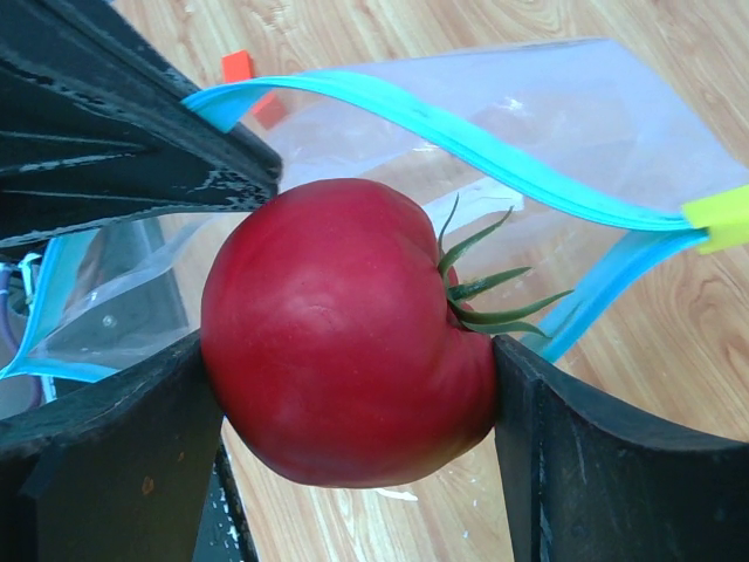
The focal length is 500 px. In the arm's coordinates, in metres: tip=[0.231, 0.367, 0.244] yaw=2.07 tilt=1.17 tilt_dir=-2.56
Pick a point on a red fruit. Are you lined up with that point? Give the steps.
Red fruit: at (351, 368)
Where the gripper would land if lowered vertically: (358, 338)
Error right in the image ≈ 0.010 m
Error up in the image ≈ -0.013 m
Image right, in the arm's axes = (cos(yaw), sin(yaw)) = (cos(2.07), sin(2.07)) = (-0.479, 0.878)
Image up, in the arm's axes = (-sin(yaw), cos(yaw)) = (-0.878, -0.479)
Move = error right × image right + error up × image up = 0.010 × (-0.479, 0.878) + (-0.013) × (-0.878, -0.479) = (0.007, 0.015) m
Goal = tip + move = (0.231, 0.367) + (0.007, 0.015) = (0.238, 0.382) m
Length of the move = √(0.007² + 0.015²) = 0.017 m
Lined up (within 0.02 m)? 0.017 < 0.02, so yes
